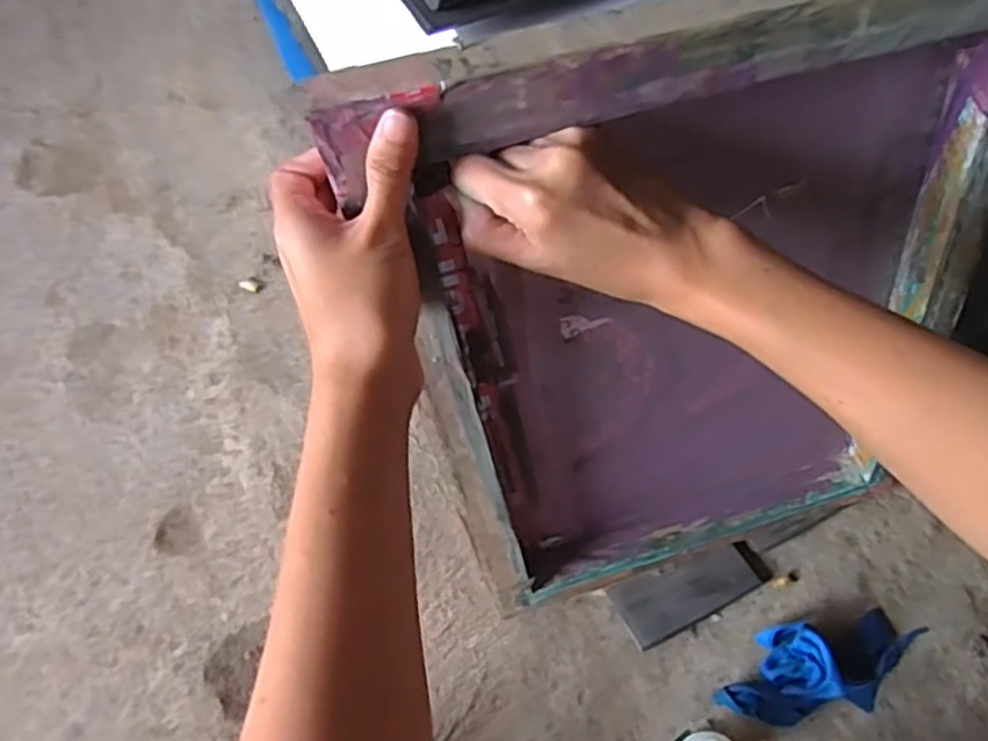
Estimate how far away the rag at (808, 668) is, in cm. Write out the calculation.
Edges: (715, 700), (925, 627)
True span ≈ 17.6 cm
Span in pixels = sqrt((925 - 715)^2 + (700 - 627)^2) = 222 px
Focal length ≈ 770 px
Depth = focal length * true span / span in pixels = 770 * 17.6 / 222 = 61.0 cm
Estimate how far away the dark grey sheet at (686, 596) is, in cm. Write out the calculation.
Edges: (624, 622), (752, 551)
True span ≈ 12.4 cm
Span in pixels = sqrt((752 - 624)^2 + (622 - 551)^2) = 146 px
Depth = focal length * true span / span in pixels = 770 * 12.4 / 146 = 65.4 cm
